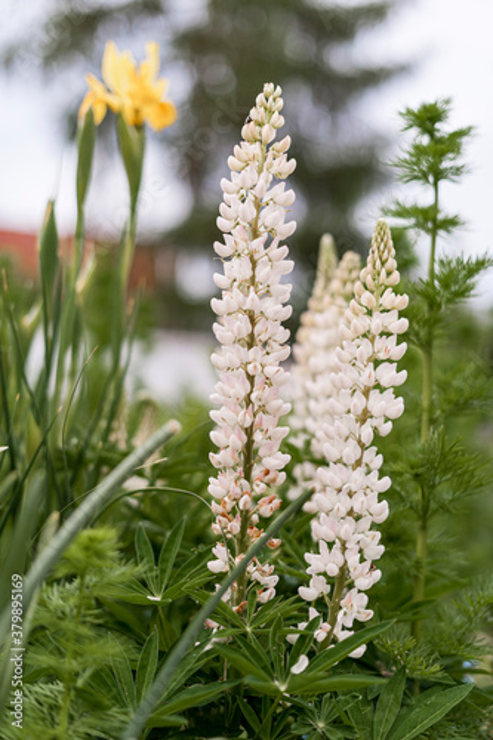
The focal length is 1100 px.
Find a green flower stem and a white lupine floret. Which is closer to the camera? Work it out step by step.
Green flower stem: at (422, 437), depth ≈ 78.9 cm
White lupine floret: at (252, 342), depth ≈ 68.2 cm
Comparison: 68.2 < 78.9
Answer: white lupine floret
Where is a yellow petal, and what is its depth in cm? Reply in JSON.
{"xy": [117, 68], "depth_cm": 97.1}
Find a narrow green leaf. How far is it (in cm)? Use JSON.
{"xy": [49, 256], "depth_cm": 90.7}
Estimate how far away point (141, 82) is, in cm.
97.4
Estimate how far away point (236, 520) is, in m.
0.683
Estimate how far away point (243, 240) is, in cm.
67.7
